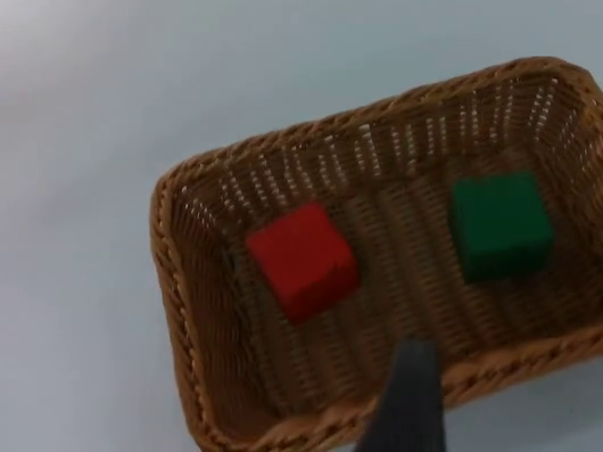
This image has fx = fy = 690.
After a left-right flip of the picture, where would the red cube at (x=304, y=257) sit relative to the green cube at (x=502, y=230): left or right? -> Right.
If the robot visits the green cube at (x=502, y=230) first and then the red cube at (x=304, y=257), which way does it travel between them, right or left? -> Left.
